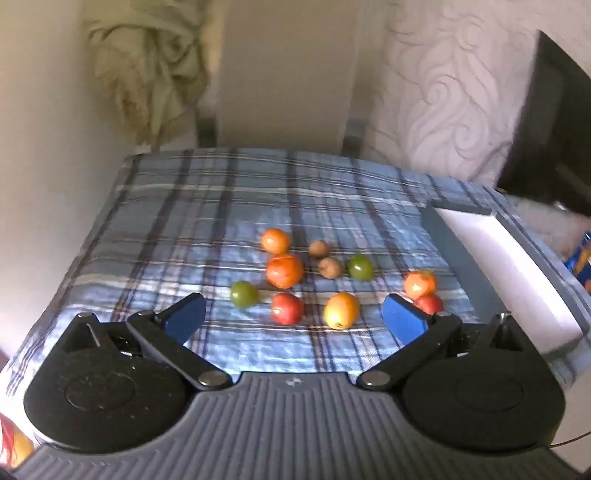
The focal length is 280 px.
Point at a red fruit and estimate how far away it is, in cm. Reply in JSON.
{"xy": [286, 307], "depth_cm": 24.2}
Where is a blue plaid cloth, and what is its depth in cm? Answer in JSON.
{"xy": [181, 224], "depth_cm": 35.9}
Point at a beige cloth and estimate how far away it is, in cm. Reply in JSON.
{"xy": [148, 55], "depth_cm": 36.1}
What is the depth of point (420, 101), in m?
0.609
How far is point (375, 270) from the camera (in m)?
0.328
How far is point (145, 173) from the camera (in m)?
0.448
